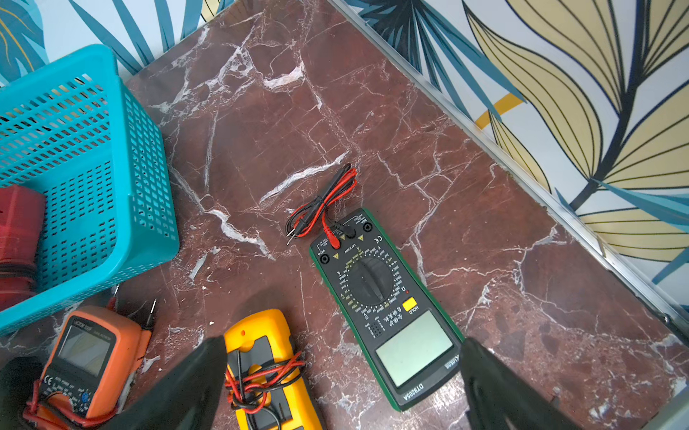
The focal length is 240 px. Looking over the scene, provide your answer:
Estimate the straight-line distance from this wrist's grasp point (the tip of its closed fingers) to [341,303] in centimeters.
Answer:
15.5

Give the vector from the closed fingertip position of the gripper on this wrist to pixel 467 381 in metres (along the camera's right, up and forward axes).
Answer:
(0.047, -0.008, -0.006)

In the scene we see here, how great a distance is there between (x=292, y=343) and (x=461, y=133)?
11.71 inches

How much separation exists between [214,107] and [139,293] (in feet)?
0.855

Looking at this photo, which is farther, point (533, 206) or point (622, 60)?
point (533, 206)

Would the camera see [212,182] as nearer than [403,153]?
No

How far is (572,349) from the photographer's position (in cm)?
22.7

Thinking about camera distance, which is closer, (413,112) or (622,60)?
(622,60)

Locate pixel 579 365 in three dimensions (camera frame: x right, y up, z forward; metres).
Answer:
(0.223, -0.133, 0.224)

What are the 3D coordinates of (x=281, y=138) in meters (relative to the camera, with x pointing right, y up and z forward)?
(-0.079, 0.094, 0.335)

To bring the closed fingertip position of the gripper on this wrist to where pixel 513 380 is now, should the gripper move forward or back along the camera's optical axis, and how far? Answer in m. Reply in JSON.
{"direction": "back", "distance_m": 0.025}

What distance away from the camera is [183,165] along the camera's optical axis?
34.8cm

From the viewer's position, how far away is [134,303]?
306 mm

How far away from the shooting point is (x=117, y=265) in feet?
0.661

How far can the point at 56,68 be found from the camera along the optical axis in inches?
11.05

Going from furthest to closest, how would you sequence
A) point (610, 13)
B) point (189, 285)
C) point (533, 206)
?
point (189, 285) > point (533, 206) > point (610, 13)

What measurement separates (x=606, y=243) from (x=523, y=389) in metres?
0.348

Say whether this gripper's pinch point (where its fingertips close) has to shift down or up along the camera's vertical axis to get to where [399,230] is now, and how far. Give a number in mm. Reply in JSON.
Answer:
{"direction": "up", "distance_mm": 31}

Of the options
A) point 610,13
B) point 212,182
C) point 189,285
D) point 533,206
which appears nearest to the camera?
point 610,13

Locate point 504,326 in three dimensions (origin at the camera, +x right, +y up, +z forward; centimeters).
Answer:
(16.5, -10.7, 24.0)

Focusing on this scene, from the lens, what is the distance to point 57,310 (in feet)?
1.029

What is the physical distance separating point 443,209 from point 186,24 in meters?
0.524

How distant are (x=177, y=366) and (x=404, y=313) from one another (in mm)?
198

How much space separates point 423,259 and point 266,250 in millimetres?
184

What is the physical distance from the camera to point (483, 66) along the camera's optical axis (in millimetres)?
281

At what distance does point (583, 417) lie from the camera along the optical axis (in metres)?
0.214

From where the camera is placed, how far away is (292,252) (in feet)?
0.960
